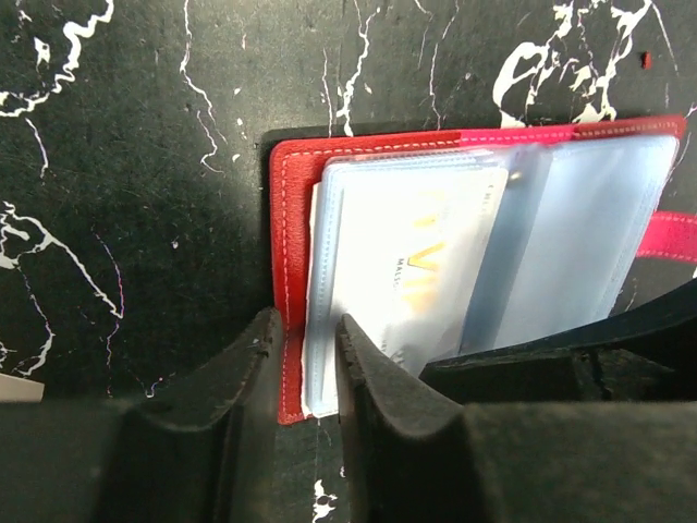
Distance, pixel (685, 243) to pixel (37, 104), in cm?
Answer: 22.9cm
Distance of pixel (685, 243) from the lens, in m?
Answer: 0.199m
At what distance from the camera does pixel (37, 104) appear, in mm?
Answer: 99mm
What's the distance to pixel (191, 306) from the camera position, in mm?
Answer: 138mm
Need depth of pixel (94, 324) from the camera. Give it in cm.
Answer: 12.7cm
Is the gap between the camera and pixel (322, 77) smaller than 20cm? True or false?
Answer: true
